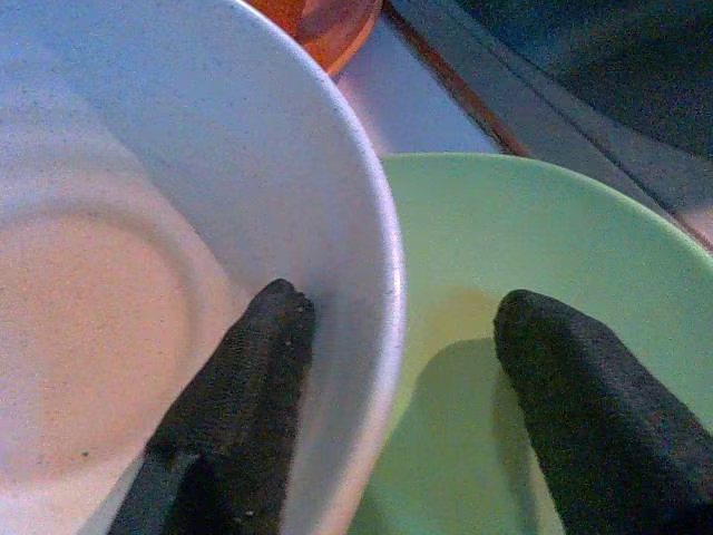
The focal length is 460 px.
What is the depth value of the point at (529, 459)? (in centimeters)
Approximately 9.5 centimeters

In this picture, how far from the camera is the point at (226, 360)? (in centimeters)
Approximately 7.3 centimeters

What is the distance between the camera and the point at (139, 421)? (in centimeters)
Approximately 10.8 centimeters

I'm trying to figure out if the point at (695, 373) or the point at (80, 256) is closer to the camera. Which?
The point at (695, 373)

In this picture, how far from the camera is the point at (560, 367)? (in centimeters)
Approximately 7.7 centimeters

